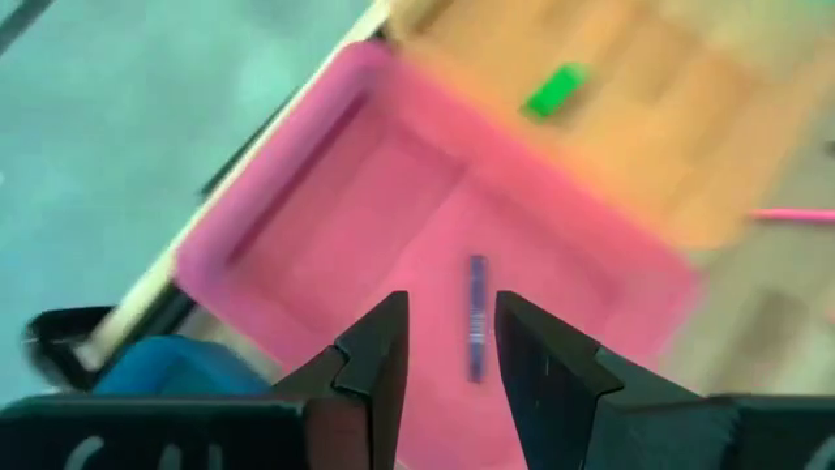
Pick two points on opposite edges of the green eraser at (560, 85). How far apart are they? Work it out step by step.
Actual size ≈ 5.4 cm
Edge pixels: (531, 116), (579, 67)
Apparent size = √((579 - 531)² + (116 - 67)²) = 69 px
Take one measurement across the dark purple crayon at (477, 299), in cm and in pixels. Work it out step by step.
Actual size ≈ 8.9 cm
Edge pixels: (477, 255), (477, 381)
Apparent size = 381 - 255 = 126 px
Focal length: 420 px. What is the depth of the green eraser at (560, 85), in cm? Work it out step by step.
Distance from the camera = focal length · actual size / apparent size = 420 · 5.4 / 69 = 32.9 cm
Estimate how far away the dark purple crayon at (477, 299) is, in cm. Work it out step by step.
Distance from the camera = focal length · actual size / apparent size = 420 · 8.9 / 126 = 29.7 cm
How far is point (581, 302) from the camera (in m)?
0.30
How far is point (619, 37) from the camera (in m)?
0.33
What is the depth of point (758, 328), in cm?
29.8
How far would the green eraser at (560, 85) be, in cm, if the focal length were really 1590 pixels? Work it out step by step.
Distance from the camera = focal length · actual size / apparent size = 1590 · 5.4 / 69 = 124.4 cm
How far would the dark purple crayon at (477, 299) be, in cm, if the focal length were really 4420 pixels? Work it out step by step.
Distance from the camera = focal length · actual size / apparent size = 4420 · 8.9 / 126 = 312.2 cm
